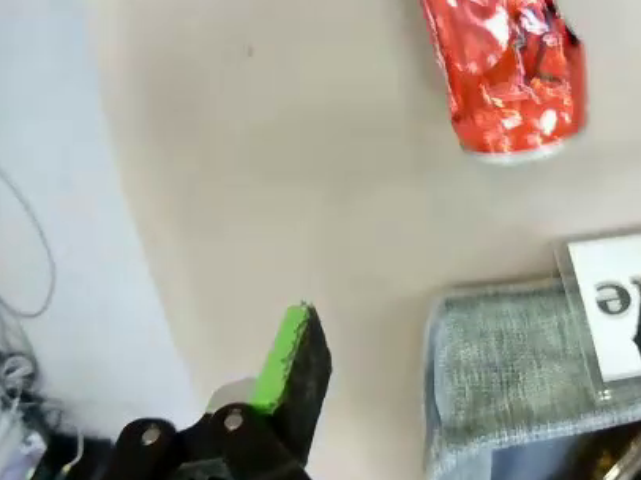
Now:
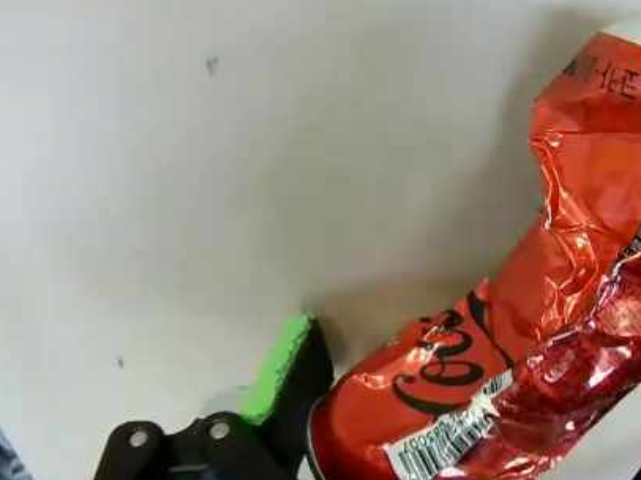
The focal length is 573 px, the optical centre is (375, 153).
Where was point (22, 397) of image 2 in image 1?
[143, 111]
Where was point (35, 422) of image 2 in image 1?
[148, 136]
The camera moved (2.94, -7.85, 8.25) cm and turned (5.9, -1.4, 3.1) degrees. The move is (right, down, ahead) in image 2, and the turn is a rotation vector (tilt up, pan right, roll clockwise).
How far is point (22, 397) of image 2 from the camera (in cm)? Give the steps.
Match in image 1: (143, 111)
Lens distortion: too large to triangulate
Depth ≈ 17.1 cm
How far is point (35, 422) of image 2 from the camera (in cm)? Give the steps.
Match in image 1: (148, 136)
Lens distortion: too large to triangulate
Depth ≈ 17.4 cm
